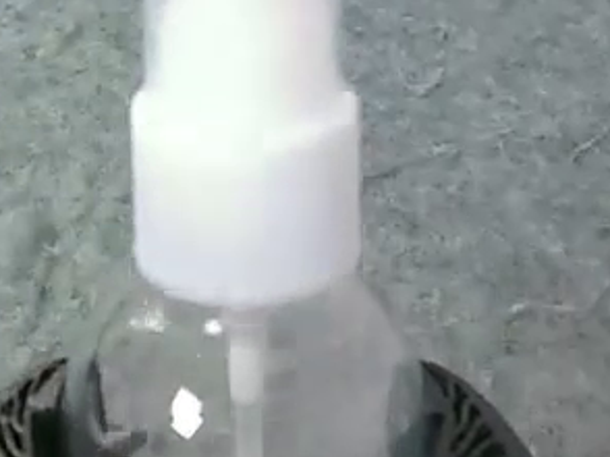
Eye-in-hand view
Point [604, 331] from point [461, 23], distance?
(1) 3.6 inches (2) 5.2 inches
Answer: (2) 5.2 inches
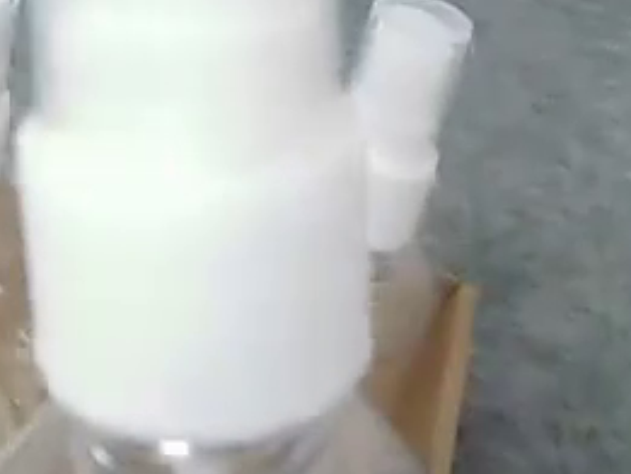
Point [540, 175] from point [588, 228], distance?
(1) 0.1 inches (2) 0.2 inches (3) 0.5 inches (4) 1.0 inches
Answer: (4) 1.0 inches
